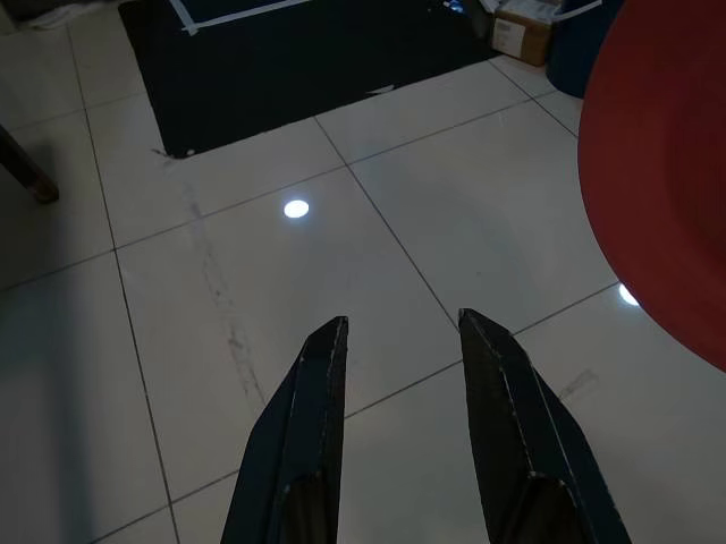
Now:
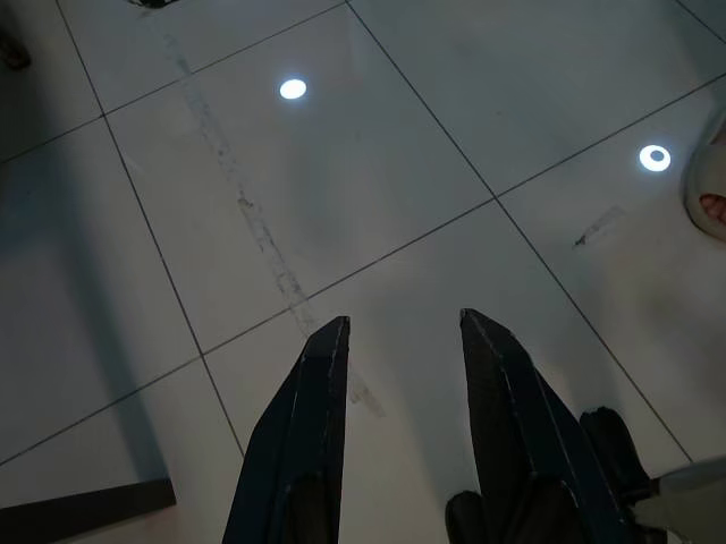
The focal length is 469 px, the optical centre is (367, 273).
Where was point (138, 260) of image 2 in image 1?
[122, 394]
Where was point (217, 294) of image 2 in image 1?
[195, 436]
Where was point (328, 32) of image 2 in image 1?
[328, 189]
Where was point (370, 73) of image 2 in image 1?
[363, 228]
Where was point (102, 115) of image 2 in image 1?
[113, 249]
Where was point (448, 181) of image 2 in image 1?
[430, 335]
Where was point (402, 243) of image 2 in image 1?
[382, 394]
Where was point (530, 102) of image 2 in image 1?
[507, 265]
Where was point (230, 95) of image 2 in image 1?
[234, 240]
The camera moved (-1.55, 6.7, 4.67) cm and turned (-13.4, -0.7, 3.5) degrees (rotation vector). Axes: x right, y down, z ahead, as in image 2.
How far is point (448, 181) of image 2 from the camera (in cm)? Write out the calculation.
In image 1: (430, 335)
Lens distortion: small
Without the rotation = (430, 335) rotated by (13.4, 0.7, -3.5) degrees = (436, 221)
Parallax in y = 221 - 181 = 40 px
Pixels from centre = 221 - 273 = -52 px
Depth = (focal length * move down - pixels from centre * move ahead) / parallax = (469 * 6.7 - (-52) * 4.67) / 40 = (3142.3 - (-242.84)) / 40 = 3385.14 / 40 = 84.6 cm
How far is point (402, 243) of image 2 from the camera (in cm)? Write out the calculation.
In image 1: (382, 394)
Lens distortion: small
Without the rotation = (382, 394) rotated by (13.4, 0.7, -3.5) degrees = (391, 281)
Parallax in y = 281 - 243 = 38 px
Pixels from centre = 281 - 273 = 8 px
Depth = (focal length * move down - pixels from centre * move ahead) / parallax = (469 * 6.7 - 8 * 4.67) / 38 = (3142.3 - 37.36) / 38 = 3104.94 / 38 = 81.7 cm
